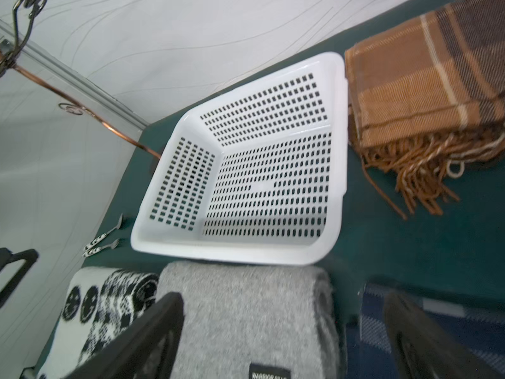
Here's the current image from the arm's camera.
> Is the target, the brown plaid scarf, left or right of where the fingers are?
Right, I think.
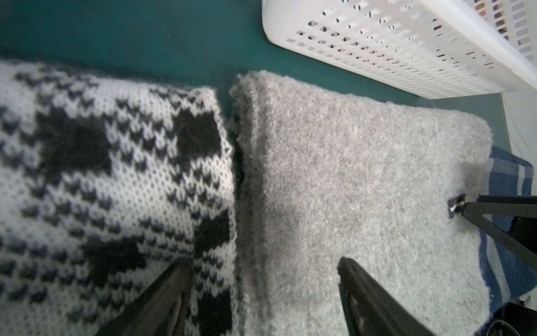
> Is the target, the black-and-white knitted scarf, left or right of where the fingers are?
Left, I think.
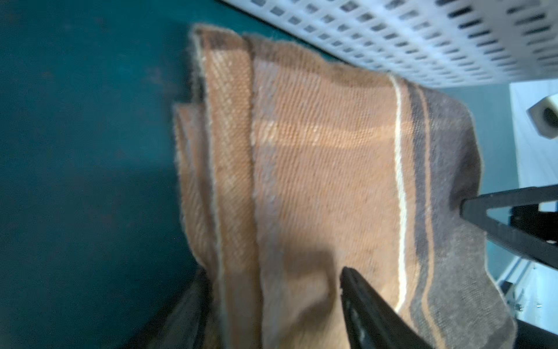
> Is the target, the brown plaid scarf, left or right of where the fingers are?
Right, I think.
